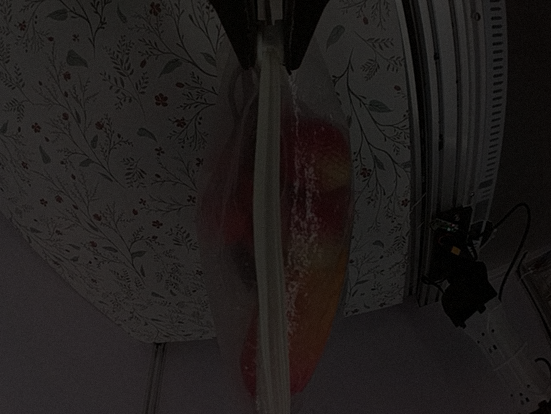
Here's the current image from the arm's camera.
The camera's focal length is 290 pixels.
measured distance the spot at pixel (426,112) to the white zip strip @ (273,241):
0.327 m
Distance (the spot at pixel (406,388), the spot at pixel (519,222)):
0.422 m
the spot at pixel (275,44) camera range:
0.080 m
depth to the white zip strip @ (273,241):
0.087 m
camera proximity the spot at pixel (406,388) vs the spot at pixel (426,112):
the spot at pixel (426,112)
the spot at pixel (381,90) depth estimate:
0.302 m
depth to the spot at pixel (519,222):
0.456 m
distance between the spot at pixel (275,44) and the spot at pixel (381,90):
0.267 m
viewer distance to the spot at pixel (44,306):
0.458 m
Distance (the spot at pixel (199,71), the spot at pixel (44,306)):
0.558 m
